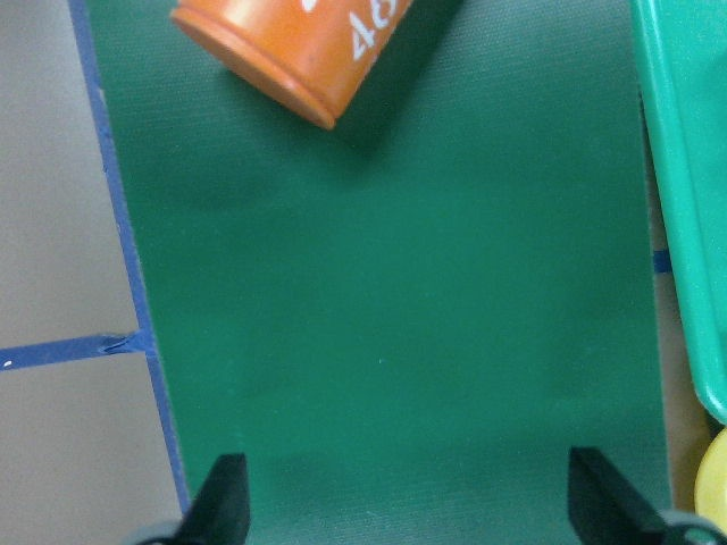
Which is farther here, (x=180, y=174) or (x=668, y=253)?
(x=668, y=253)

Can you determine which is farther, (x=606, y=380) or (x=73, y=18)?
(x=73, y=18)

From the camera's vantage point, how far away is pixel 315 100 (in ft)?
0.390

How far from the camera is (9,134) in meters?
0.219

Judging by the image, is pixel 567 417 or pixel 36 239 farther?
pixel 36 239

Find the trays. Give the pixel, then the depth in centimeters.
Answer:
(699,204), 21.0 centimeters

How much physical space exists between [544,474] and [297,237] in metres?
0.102

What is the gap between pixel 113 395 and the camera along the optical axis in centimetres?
23.3

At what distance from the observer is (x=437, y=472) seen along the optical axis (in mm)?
160

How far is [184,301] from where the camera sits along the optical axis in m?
0.155

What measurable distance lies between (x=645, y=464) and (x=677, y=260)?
0.076 m

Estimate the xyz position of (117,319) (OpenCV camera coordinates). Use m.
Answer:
(-0.107, 0.020, 0.228)

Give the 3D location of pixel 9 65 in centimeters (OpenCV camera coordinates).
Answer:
(-14.6, -8.5, 21.5)

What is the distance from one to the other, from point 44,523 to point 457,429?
206 millimetres

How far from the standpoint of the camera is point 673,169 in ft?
0.614

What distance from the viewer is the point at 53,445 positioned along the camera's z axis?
23.7 cm

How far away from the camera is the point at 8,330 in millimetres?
230

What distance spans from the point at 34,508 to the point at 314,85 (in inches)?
9.47
